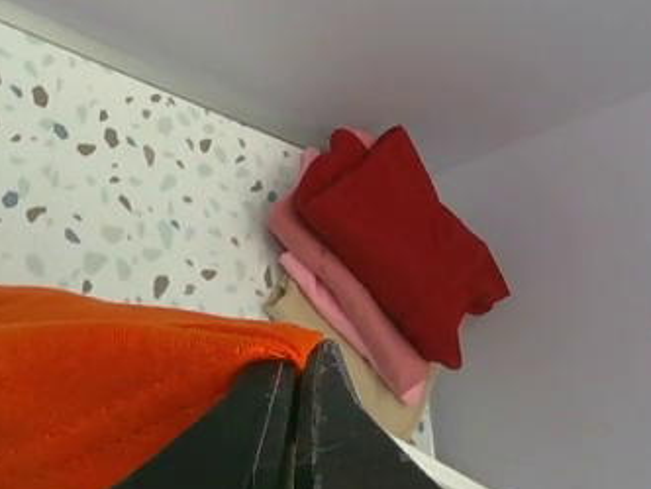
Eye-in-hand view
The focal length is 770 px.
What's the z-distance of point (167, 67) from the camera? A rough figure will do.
approximately 75cm
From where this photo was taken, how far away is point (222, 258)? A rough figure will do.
approximately 75cm
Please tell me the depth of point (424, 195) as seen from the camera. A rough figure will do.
approximately 86cm
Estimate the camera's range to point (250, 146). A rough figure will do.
approximately 82cm
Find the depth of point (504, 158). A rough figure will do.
approximately 100cm
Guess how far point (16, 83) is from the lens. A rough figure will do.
approximately 63cm
